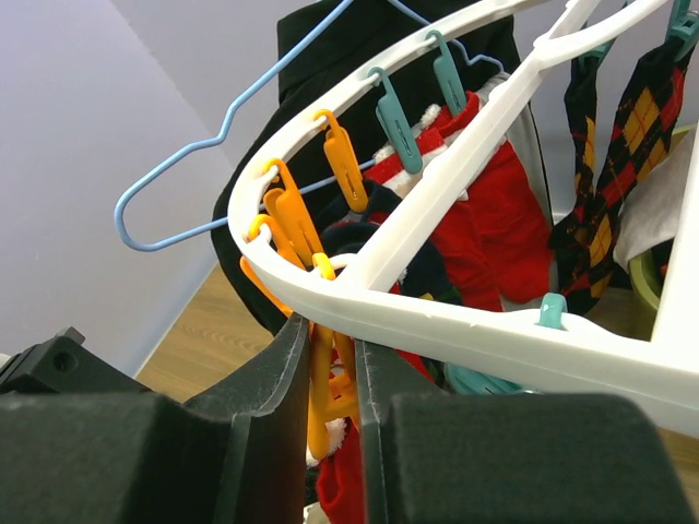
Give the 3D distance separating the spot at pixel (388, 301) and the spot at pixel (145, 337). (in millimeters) 855 mm
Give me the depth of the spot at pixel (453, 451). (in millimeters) 31 mm
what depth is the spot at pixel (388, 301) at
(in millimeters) 112 mm
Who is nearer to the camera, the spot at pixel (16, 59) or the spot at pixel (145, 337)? The spot at pixel (16, 59)
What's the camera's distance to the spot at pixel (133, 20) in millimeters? 739 mm
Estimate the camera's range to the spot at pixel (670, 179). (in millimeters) 344 mm
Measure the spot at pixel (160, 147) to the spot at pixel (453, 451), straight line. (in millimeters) 911 mm
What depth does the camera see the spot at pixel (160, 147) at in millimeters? 824 mm
